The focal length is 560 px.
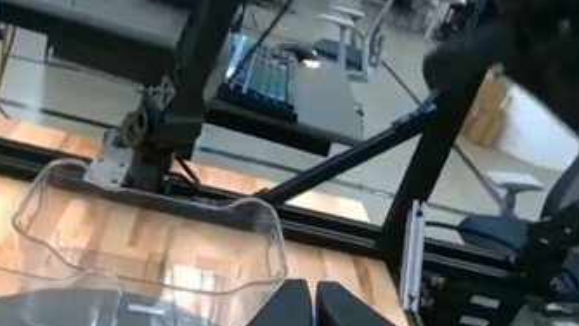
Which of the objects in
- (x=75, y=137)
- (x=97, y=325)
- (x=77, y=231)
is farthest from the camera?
(x=75, y=137)

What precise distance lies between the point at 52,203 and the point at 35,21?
460 mm

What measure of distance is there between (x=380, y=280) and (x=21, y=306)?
446mm

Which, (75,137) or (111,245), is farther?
(75,137)

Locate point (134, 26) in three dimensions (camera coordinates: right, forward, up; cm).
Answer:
(-27.9, 101.2, 24.2)

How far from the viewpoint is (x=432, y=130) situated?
0.70m

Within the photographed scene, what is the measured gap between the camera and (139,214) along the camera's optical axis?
72.8 cm

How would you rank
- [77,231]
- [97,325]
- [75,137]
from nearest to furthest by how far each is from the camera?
[97,325]
[77,231]
[75,137]

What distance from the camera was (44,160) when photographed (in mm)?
764

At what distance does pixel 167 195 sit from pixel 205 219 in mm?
69

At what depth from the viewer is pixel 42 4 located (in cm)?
98.4

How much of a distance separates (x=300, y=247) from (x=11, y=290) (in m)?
0.37

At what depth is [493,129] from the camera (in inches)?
154.68

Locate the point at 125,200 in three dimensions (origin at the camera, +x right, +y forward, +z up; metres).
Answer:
(-0.213, 0.715, -0.049)

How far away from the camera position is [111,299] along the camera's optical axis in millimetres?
598

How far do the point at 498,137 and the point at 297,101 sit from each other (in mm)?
3224

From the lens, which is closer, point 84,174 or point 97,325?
point 97,325

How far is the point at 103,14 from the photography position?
1028 millimetres

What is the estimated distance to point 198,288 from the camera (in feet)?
2.15

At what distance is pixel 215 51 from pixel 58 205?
0.918 ft

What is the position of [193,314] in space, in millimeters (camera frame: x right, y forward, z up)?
(-109, 616, -171)

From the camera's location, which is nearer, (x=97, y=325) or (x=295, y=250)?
(x=97, y=325)

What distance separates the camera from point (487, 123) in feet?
12.88
